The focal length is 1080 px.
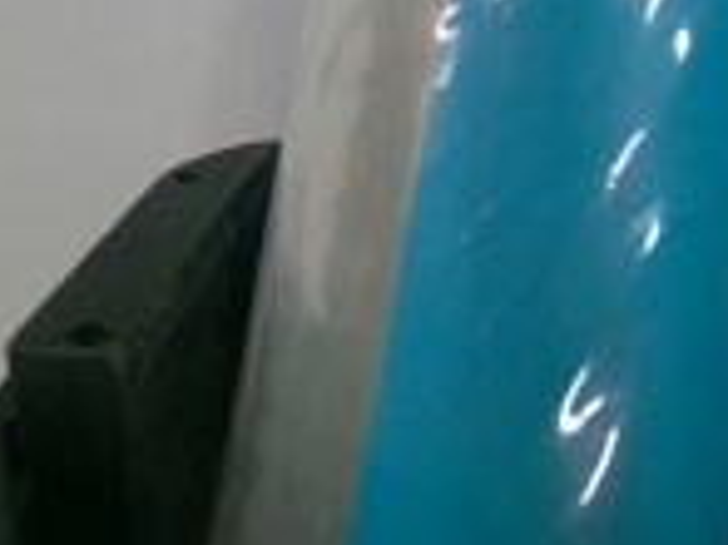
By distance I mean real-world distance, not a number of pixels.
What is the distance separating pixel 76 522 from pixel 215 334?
0.015 metres

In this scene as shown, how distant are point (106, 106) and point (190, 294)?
0.053m

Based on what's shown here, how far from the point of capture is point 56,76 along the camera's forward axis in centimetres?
12.5

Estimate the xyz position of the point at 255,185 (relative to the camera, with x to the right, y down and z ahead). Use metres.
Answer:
(-0.009, -0.007, 0.092)

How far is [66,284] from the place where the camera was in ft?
0.259

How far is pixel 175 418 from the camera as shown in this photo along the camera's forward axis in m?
0.076

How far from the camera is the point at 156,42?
0.122 meters

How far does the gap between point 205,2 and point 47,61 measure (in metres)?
0.020

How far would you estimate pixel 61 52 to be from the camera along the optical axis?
0.125 meters

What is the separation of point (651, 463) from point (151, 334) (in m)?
0.035

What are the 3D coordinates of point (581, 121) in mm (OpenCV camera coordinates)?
(11, -8, 54)

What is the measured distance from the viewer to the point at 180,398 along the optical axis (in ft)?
0.251

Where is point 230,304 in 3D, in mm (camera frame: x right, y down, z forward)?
(-10, 2, 83)

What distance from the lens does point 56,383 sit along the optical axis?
0.072 m

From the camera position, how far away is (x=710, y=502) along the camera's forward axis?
0.052m

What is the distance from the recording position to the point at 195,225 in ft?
0.277
